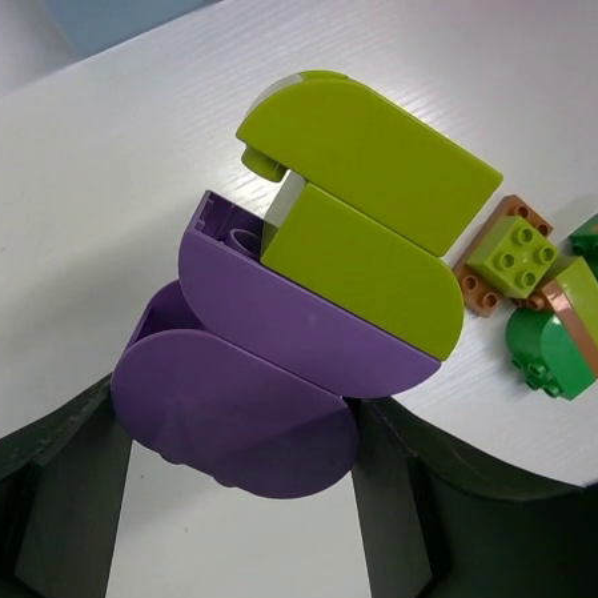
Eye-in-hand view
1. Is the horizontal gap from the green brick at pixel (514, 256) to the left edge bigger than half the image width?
yes
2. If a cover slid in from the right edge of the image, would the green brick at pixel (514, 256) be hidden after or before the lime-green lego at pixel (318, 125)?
before
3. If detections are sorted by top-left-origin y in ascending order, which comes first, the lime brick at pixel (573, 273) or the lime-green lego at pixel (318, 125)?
the lime-green lego
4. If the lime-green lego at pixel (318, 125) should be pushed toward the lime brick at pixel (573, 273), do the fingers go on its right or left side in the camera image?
left
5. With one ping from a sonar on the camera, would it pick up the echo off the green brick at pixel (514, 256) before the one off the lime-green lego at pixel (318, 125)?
no
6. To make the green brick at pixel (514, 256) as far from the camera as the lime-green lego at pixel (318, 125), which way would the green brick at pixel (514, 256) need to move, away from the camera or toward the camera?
toward the camera
